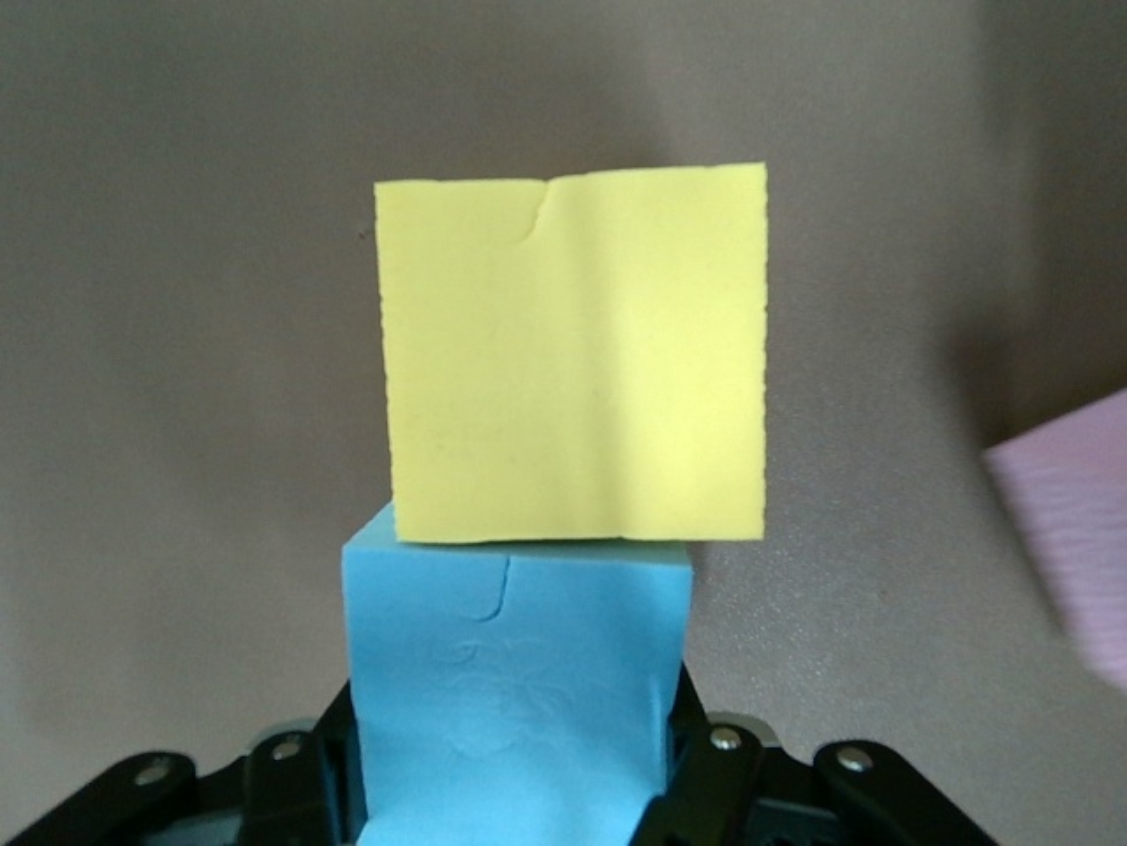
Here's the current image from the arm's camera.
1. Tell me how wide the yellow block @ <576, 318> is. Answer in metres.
0.059 m.
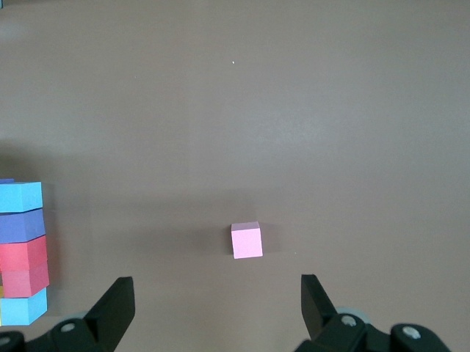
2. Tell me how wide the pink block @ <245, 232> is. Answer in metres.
0.060 m.
